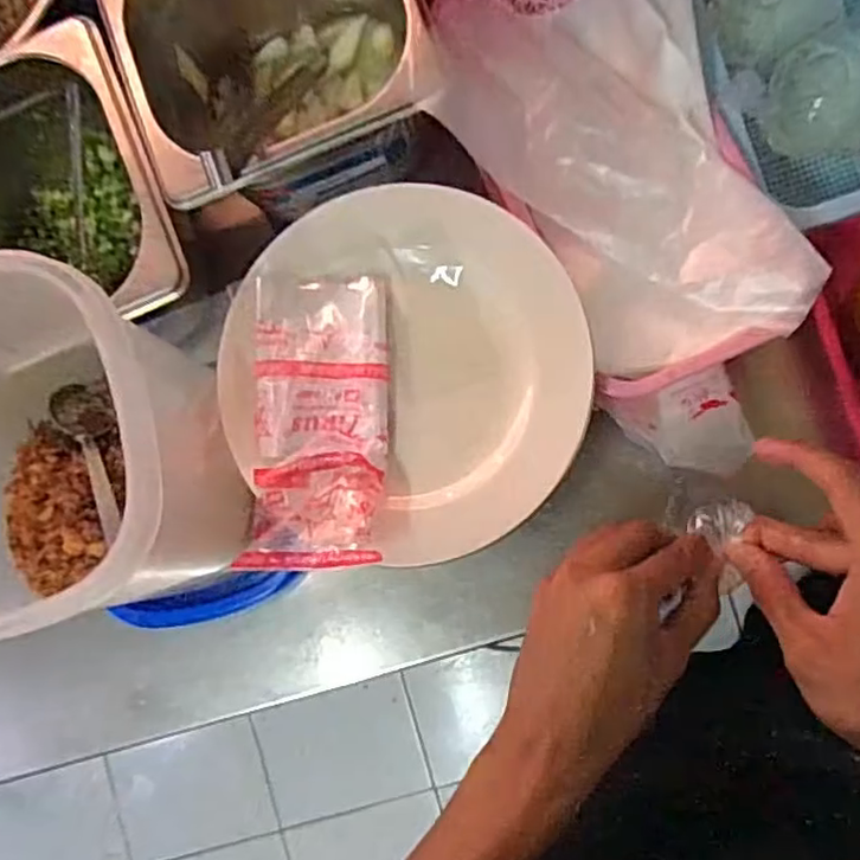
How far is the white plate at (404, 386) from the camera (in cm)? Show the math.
Edges: (406, 185), (406, 568)
Physical span ≈ 20.4 cm
Span in the image = 568 - 185 = 383 px
Focal length ≈ 750 px
Depth = focal length × physical span / span in the image = 750 × 20.4 / 383 = 39.9 cm
